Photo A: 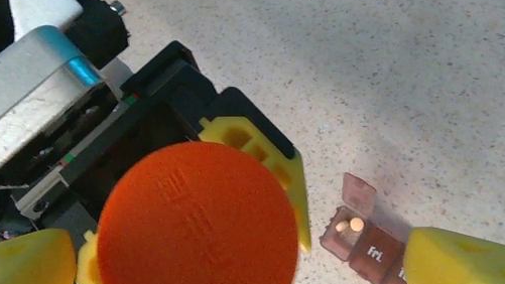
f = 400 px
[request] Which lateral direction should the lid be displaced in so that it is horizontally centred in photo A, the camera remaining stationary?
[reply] left
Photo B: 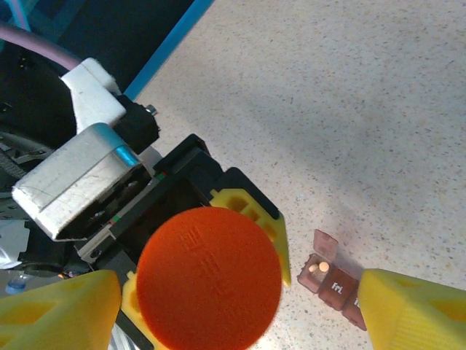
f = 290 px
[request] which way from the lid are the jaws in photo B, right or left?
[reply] left
